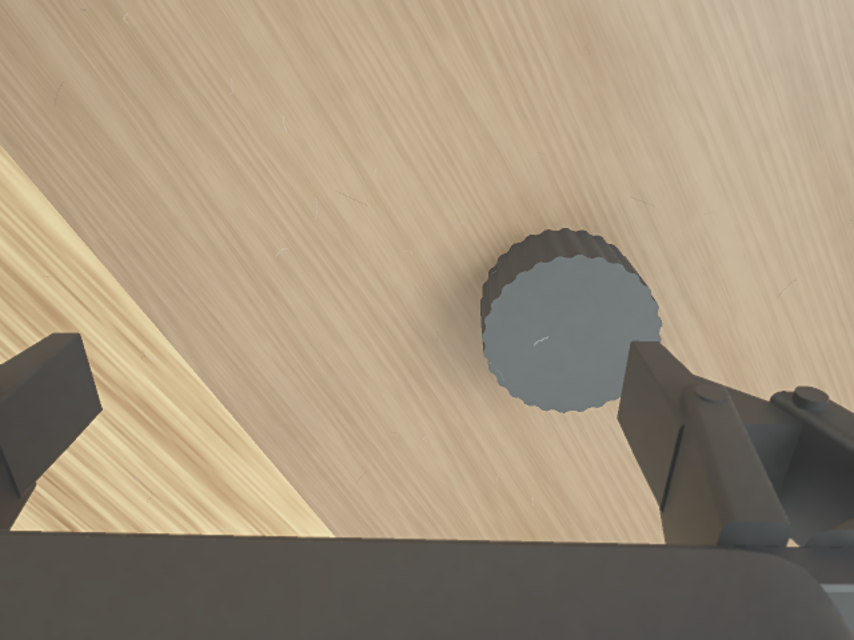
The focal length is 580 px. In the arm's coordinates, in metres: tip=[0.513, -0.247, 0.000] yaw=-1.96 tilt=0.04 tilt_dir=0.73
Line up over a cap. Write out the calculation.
Cap: at (565, 320)
Spot straight below the gripper: (404, 231)
Offset right in the image ≈ 0.054 m
Offset up in the image ≈ -0.020 m
Image right, in the arm's axes = (cos(yaw), sin(yaw)) = (cos(-1.96), sin(-1.96)) = (-0.379, -0.925)
Image up, in the arm's axes = (-sin(yaw), cos(yaw)) = (0.925, -0.379)
Move = offset right × image right + offset up × image up = 0.054 × (-0.379, -0.925) + (-0.020) × (0.925, -0.379) = (-0.039, -0.042) m
New position = tip + move = (0.513, -0.247) + (-0.039, -0.042) = (0.474, -0.289) m
Distance to move = √((-0.039)² + (-0.042)²) = 0.057 m
Lined up to begin with (within 0.02 m)? 0.057 ≥ 0.02, so no
